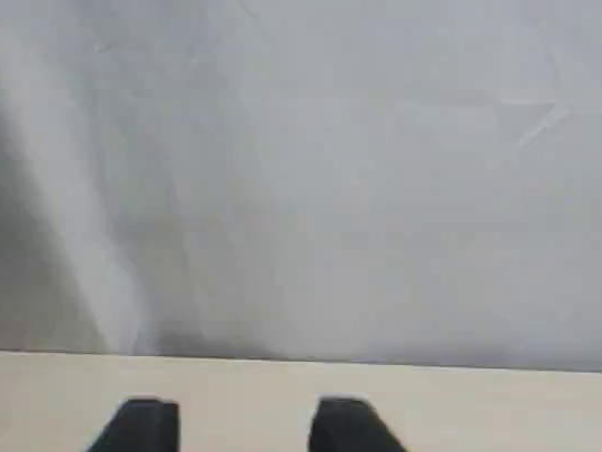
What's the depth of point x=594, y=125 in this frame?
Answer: 25.7 inches
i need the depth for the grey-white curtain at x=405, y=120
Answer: 27.2 inches
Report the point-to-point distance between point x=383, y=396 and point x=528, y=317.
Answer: 4.6 inches
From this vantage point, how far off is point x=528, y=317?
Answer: 28.2 inches
